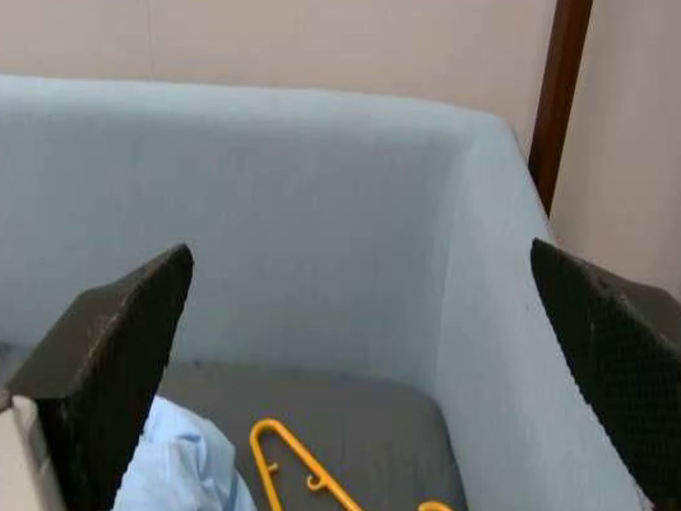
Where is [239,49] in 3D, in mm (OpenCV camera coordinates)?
(-196, -299, 791)

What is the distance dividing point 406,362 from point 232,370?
320 millimetres

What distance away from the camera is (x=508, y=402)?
43.7cm

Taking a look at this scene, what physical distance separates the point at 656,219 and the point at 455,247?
20.45 inches

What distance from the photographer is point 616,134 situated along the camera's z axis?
0.824 meters

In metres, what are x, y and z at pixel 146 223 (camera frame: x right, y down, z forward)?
(-0.349, -0.043, 0.726)

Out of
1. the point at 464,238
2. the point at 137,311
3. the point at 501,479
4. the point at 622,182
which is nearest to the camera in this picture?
the point at 137,311

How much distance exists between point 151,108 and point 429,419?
2.002ft

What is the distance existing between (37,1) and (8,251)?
1.220 feet

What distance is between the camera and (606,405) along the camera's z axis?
99mm

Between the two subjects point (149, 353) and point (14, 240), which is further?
point (14, 240)

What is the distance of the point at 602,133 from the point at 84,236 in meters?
1.003

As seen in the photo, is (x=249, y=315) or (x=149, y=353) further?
(x=249, y=315)

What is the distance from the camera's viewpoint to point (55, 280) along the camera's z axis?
0.756 metres

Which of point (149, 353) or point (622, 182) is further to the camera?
point (622, 182)

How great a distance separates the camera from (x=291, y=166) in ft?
2.285

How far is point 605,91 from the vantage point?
0.801 m

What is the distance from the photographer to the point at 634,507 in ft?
1.052

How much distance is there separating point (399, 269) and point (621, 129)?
19.80 inches

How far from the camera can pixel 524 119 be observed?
804mm

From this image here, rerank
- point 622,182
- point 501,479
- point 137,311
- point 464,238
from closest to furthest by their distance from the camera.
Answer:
1. point 137,311
2. point 501,479
3. point 464,238
4. point 622,182

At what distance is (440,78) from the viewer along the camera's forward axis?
789mm

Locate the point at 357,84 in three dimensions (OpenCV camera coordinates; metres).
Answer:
(0.033, -0.247, 0.800)
